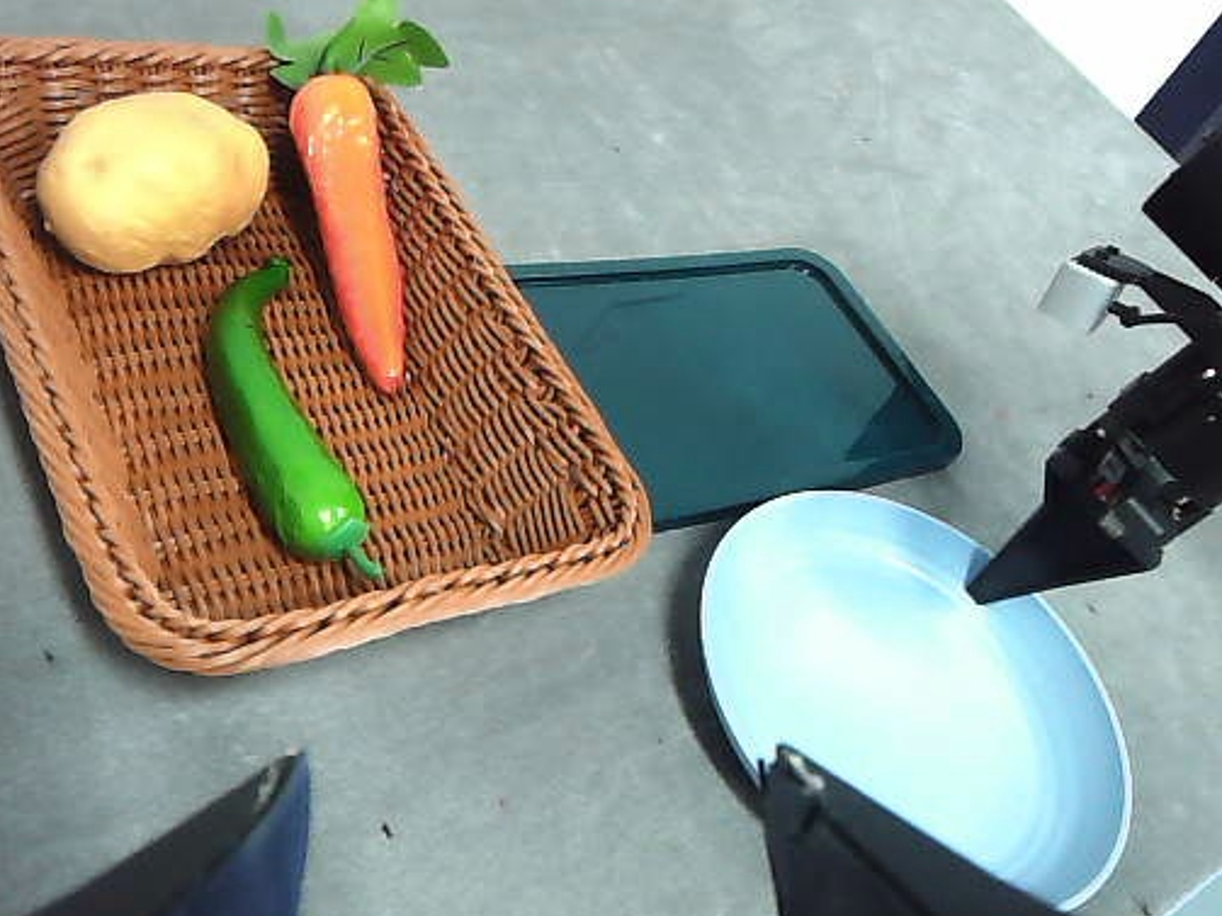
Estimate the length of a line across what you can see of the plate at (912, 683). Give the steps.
Actual size: about 19.1 cm
Edges: (703, 590), (1129, 767)
Apparent size = sqrt((1129 - 703)^2 + (767 - 590)^2) = 461 px
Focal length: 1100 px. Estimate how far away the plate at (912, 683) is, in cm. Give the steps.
Depth = focal length * actual size / apparent size = 1100 * 19.1 / 461 = 45.6 cm
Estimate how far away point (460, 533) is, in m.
0.434
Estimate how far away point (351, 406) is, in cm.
44.8
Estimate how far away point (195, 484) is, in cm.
40.0
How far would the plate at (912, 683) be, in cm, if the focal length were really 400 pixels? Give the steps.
Depth = focal length * actual size / apparent size = 400 * 19.1 / 461 = 16.6 cm
